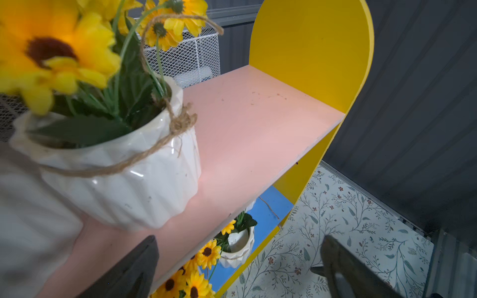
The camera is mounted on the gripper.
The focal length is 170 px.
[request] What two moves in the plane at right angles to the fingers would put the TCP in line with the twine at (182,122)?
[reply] For a straight-on approach to the twine at (182,122), shift the end effector 34 millimeters to the left and 55 millimeters up.
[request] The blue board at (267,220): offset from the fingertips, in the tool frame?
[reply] The fingertips will meet the blue board at (267,220) after a gripper-frame move of 69 millimeters to the right, 236 millimeters down and 221 millimeters forward.
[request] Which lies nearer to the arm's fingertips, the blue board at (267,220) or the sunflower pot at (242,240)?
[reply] Of the blue board at (267,220) and the sunflower pot at (242,240), the manipulator's fingertips sit nearer to the sunflower pot.
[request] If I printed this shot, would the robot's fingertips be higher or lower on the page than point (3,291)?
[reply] The robot's fingertips are higher in the shot.
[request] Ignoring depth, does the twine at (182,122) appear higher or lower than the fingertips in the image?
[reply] In the image, the twine at (182,122) appears higher than the fingertips.
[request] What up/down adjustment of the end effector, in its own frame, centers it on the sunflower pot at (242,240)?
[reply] The gripper's vertical error to the sunflower pot at (242,240), expressed in its own frame, is 196 millimeters down.
